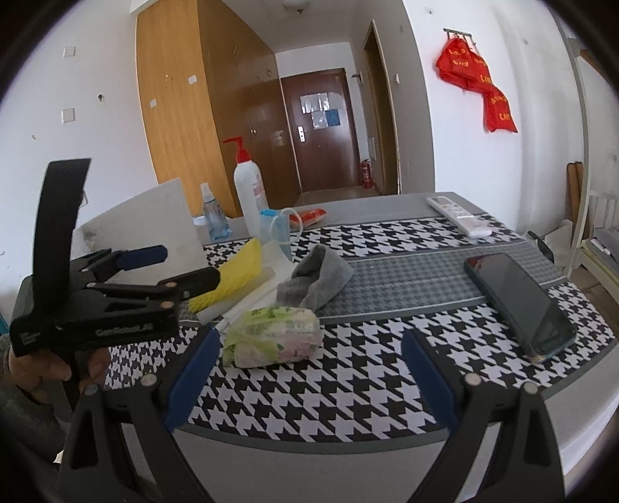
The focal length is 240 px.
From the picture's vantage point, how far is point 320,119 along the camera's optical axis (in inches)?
128.28

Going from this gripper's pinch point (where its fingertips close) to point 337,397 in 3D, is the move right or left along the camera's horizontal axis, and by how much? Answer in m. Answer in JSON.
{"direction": "right", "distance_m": 0.019}

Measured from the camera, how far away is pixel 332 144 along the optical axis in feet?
11.324

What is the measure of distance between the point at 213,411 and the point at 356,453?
0.376ft

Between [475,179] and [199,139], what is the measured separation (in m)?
1.756

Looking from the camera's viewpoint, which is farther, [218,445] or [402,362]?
[402,362]

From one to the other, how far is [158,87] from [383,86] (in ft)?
7.277

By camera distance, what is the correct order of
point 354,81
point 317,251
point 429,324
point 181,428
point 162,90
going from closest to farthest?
point 181,428 → point 429,324 → point 317,251 → point 162,90 → point 354,81

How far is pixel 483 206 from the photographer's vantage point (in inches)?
47.01

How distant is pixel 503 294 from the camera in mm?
182

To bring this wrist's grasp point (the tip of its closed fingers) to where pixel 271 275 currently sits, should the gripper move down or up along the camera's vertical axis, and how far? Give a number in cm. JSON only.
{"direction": "up", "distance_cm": 2.2}

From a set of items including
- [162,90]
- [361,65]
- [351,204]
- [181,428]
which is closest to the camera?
[181,428]

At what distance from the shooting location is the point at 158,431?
0.141 feet

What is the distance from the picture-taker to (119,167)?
1.046 meters

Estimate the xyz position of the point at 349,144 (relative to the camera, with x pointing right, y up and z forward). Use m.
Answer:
(0.630, 1.901, 3.424)

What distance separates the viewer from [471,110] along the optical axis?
906mm

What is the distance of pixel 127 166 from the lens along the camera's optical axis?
3.668 feet

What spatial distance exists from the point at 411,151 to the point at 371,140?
1.766 metres

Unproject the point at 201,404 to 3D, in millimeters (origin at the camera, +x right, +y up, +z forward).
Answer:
(-91, -119, 158)

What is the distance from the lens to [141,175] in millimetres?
1252

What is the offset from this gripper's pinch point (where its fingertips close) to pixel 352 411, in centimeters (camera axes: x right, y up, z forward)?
(2.9, -6.8, 1.2)

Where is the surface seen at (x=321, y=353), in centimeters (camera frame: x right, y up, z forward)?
(1.0, -7.8, 19.4)

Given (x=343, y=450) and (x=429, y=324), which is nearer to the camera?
(x=343, y=450)

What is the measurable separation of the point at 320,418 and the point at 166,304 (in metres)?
0.126

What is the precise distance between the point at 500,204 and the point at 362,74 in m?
2.538

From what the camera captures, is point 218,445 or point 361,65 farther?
point 361,65

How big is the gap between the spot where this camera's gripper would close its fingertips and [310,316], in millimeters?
56
